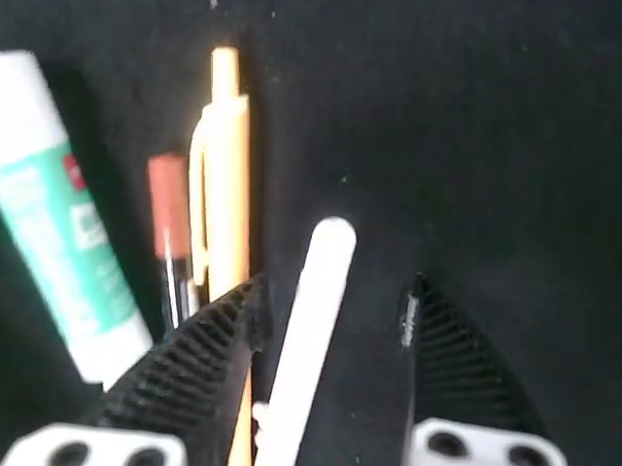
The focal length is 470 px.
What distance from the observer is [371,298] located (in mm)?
136

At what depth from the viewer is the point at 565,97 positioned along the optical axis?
0.371 ft

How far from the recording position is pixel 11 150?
0.11 m

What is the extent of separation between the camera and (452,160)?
0.12 m

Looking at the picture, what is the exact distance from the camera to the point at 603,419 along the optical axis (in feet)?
0.48

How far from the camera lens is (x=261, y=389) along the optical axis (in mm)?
143

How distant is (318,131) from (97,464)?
8.5 centimetres

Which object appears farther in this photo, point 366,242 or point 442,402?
point 366,242

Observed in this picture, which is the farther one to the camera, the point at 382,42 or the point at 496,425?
the point at 382,42

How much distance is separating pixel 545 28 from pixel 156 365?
11.4 cm

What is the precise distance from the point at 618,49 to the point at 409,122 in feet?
0.16

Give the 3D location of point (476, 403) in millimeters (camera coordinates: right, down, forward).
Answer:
(31, 32, 88)

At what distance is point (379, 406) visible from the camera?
150 mm

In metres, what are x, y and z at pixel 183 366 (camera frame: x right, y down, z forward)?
(-0.026, 0.028, 0.097)

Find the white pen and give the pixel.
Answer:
[307, 328]

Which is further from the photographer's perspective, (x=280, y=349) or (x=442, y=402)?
(x=280, y=349)

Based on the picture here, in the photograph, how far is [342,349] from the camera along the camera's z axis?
0.470ft

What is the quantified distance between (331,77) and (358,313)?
67 millimetres
